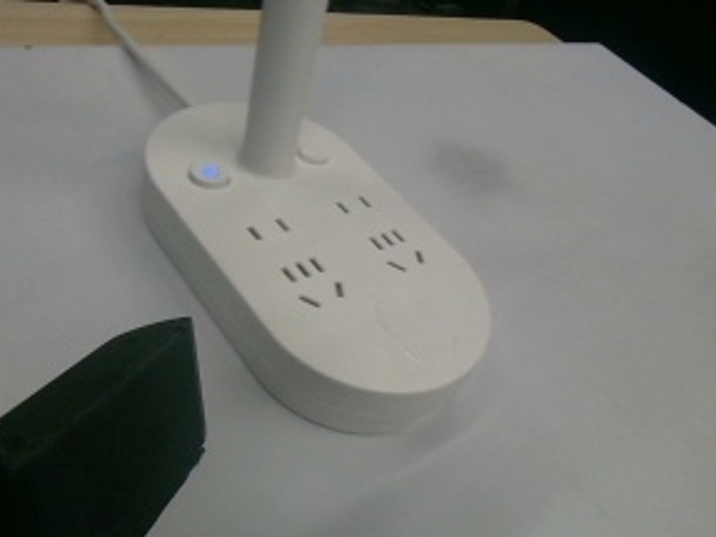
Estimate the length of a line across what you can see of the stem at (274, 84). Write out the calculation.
Physical span ~ 2.1 cm
Edges: (253, 81), (307, 90)
Apparent span = sqrt((307 - 253)**2 + (90 - 81)**2) = 55 px
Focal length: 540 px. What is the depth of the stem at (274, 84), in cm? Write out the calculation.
Distance from the camera = focal length * physical span / apparent span = 540 * 2.1 / 55 = 20.6 cm
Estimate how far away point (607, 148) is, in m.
0.447
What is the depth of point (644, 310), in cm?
31.7
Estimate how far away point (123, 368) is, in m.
0.068
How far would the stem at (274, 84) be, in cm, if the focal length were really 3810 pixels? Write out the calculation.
Distance from the camera = focal length * physical span / apparent span = 3810 * 2.1 / 55 = 145.5 cm
